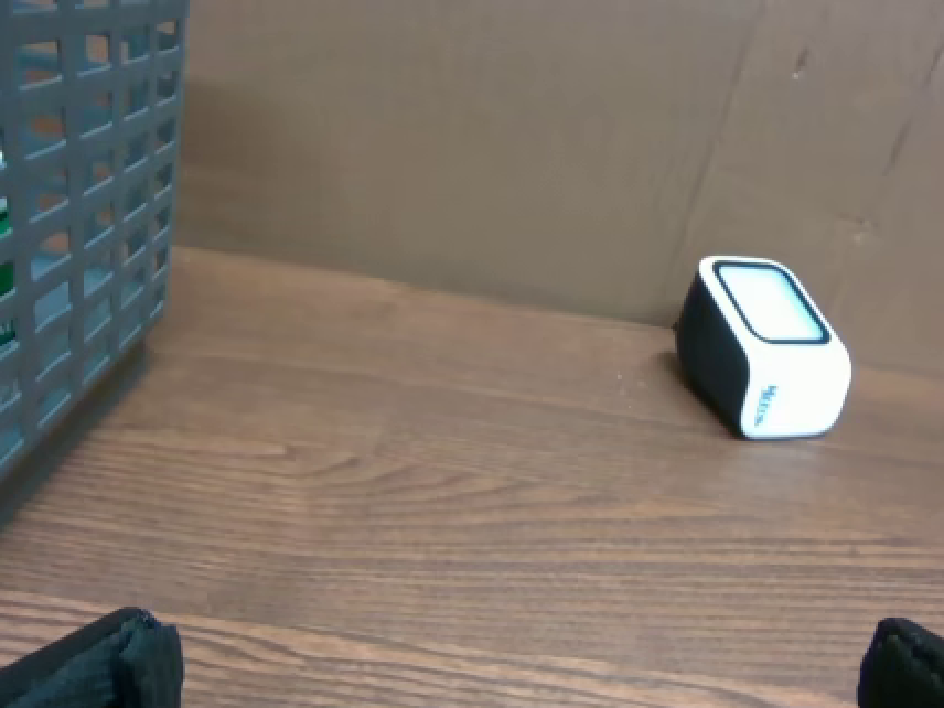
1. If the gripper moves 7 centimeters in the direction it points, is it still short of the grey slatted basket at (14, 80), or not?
yes
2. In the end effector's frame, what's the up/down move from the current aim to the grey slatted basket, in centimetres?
Offset is 6.4 centimeters up.
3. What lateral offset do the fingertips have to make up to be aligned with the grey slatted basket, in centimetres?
That's 16.0 centimeters to the left.
